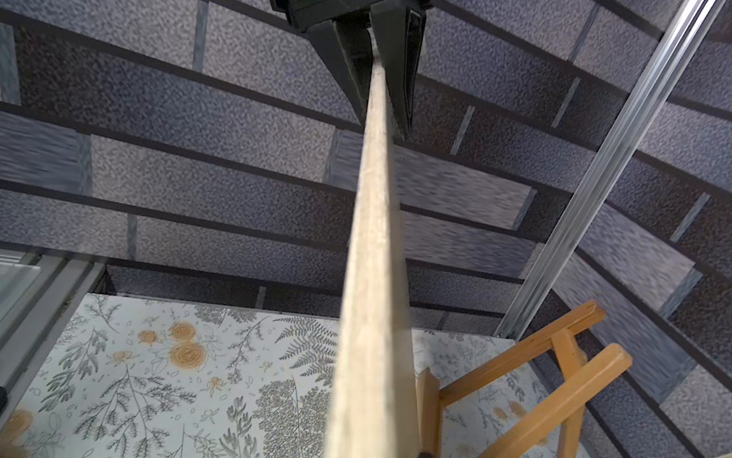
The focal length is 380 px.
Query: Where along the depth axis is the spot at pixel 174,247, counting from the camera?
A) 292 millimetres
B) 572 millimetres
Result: B
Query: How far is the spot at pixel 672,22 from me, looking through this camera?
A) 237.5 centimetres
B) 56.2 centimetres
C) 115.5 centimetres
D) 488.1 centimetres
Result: B
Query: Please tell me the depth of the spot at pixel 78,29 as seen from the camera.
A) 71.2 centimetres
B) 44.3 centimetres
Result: B
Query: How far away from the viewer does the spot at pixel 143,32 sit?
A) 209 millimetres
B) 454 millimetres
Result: B
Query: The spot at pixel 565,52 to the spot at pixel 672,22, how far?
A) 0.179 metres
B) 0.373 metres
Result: A
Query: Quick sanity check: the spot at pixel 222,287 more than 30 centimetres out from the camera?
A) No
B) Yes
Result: B
